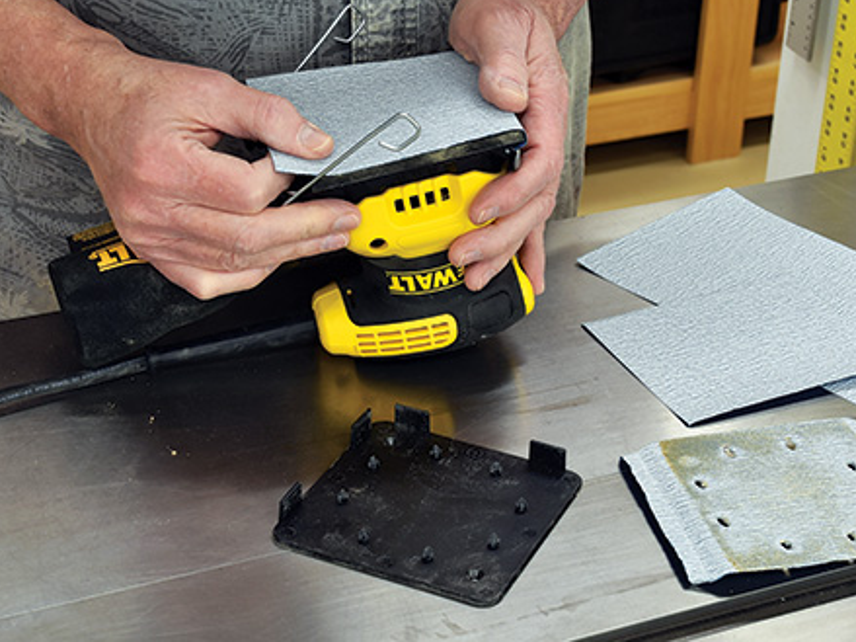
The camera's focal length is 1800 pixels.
Prompt: Let me know the length of the black sanding pad @ <429, 508>. Give it in cm.
Response: 11.7

Prompt: How far does the sheet of sandpaper @ <383, 100> lie from the point of view of this shot? Give it in cm.
Response: 79.6

